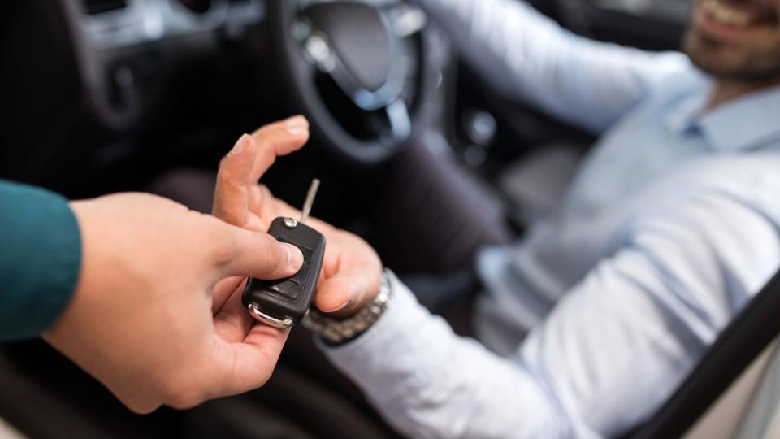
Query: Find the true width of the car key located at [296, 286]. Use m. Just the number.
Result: 0.040
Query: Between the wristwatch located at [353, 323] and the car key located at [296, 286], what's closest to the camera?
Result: car key
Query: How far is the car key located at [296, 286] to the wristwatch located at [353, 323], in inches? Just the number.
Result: 6.1
